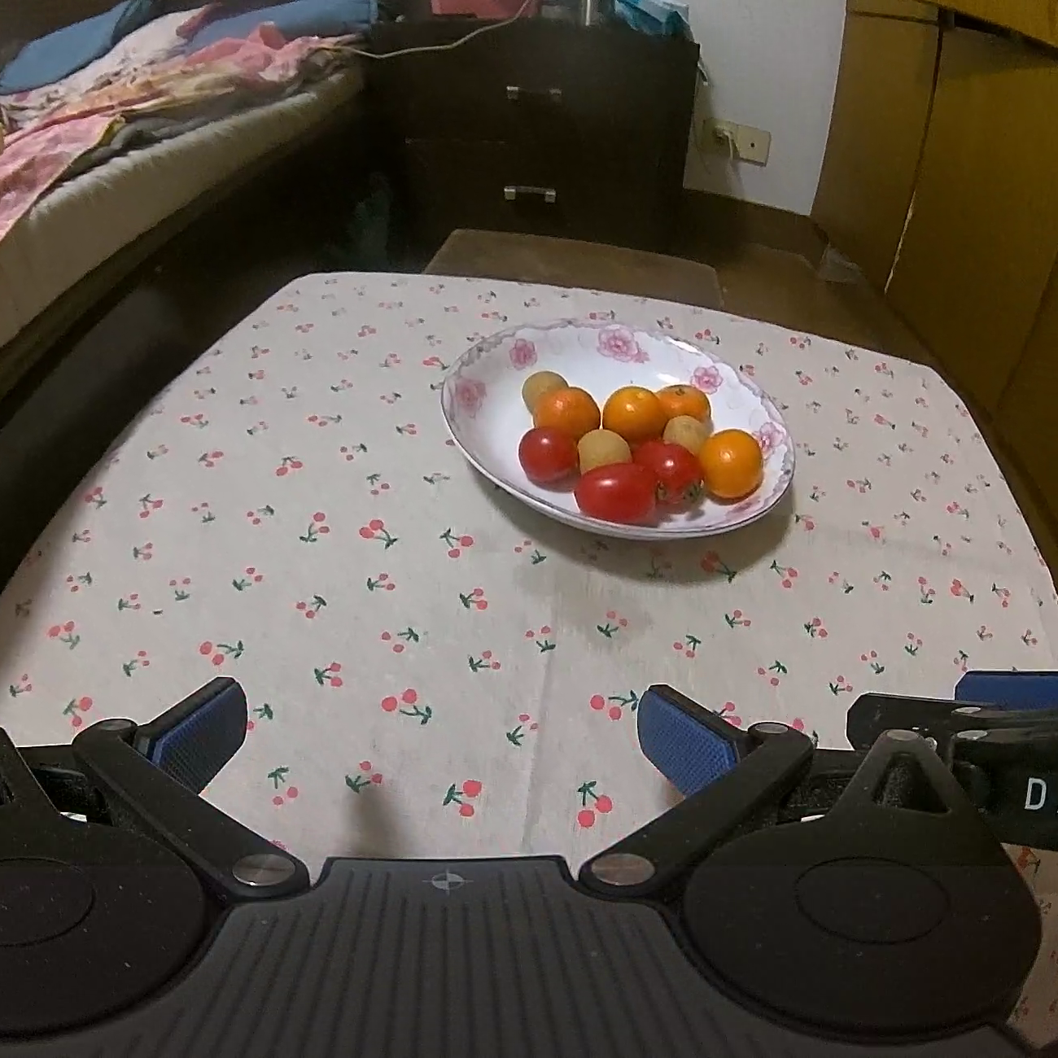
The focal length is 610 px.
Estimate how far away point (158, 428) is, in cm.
33.6
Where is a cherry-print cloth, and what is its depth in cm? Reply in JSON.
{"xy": [446, 659], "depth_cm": 23.9}
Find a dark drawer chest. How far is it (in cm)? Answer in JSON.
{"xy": [540, 126], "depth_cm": 86.0}
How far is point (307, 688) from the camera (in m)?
0.230
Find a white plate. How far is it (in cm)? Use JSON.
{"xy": [600, 358], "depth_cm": 35.7}
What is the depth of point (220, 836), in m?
0.067
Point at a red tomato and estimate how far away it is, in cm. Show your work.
Position in the image: (545, 453)
Opposite edges: (519, 460), (576, 446)
Size in pixels = √((576 - 519)² + (460 - 446)²) = 59 px
Actual size ≈ 2.8 cm
Distance from the camera = focal length × actual size / size in pixels = 610 × 2.8 / 59 = 28.9 cm
